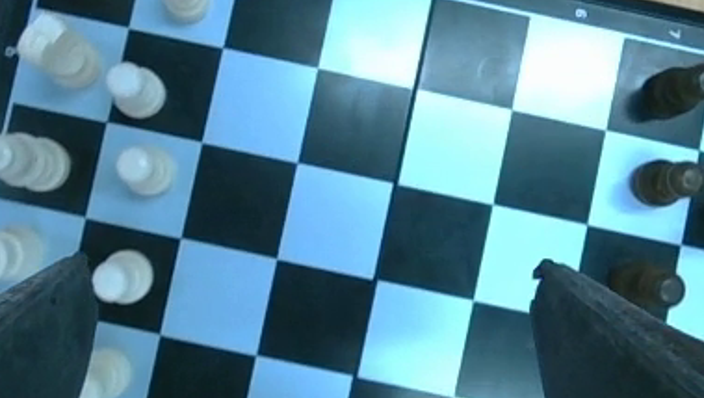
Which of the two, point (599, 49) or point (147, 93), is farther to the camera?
point (599, 49)

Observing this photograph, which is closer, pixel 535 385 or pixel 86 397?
pixel 86 397

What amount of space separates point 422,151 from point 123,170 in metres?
0.10

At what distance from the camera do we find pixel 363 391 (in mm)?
260

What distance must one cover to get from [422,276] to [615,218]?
6.6cm

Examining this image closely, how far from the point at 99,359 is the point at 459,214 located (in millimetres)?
123

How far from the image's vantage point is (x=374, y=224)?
26.1 cm

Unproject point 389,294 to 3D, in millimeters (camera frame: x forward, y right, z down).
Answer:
(261, 12, 31)

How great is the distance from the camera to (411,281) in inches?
10.28

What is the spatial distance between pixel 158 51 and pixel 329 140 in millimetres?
63

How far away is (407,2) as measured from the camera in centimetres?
26.4

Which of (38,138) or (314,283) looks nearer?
(38,138)

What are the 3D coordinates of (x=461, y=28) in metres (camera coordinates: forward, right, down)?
(0.264, 0.036, -0.056)

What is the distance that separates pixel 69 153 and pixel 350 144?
91 millimetres

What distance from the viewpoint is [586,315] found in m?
0.12

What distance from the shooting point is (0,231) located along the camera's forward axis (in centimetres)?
23.9

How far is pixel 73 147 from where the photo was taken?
25.7 cm

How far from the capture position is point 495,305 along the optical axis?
26.2cm

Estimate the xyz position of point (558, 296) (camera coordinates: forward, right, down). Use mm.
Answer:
(137, 34, 16)

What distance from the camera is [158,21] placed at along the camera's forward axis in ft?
0.85

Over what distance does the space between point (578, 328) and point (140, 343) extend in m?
0.17
